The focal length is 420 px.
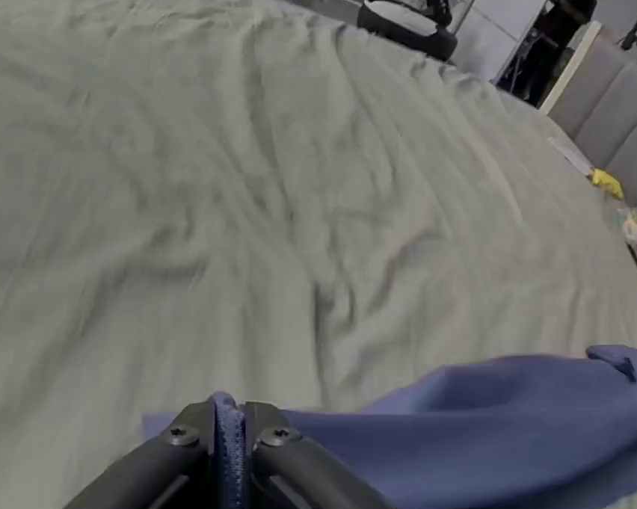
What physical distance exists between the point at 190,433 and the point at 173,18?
66.8 cm

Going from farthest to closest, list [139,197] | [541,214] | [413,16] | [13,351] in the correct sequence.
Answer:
1. [413,16]
2. [541,214]
3. [139,197]
4. [13,351]

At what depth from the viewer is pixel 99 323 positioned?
0.735 feet

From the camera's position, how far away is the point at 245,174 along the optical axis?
37.2 centimetres

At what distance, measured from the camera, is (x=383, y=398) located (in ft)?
0.92

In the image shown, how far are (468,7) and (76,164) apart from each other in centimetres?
388.2

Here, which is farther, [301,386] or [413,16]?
[413,16]

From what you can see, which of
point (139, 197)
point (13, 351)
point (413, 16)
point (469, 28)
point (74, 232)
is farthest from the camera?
point (469, 28)

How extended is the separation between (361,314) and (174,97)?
29.3 centimetres

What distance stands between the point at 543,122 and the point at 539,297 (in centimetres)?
94.0

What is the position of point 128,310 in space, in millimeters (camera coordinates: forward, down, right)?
(238, 36, -113)

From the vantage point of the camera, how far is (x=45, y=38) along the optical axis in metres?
0.39

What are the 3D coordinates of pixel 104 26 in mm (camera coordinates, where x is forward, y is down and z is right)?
(468, -311, -280)

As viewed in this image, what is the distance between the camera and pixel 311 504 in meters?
0.07

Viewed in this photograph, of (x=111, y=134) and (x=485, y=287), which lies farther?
(x=485, y=287)

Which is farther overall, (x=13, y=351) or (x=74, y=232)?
(x=74, y=232)

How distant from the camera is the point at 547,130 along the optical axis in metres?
1.15

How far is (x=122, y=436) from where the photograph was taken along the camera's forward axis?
0.629ft

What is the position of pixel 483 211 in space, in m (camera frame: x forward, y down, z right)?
(0.548, -0.053, 0.222)

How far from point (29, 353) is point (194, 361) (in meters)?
0.10

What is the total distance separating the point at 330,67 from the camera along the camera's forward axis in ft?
2.20

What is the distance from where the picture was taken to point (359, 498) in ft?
0.23

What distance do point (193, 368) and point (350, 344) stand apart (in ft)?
0.38
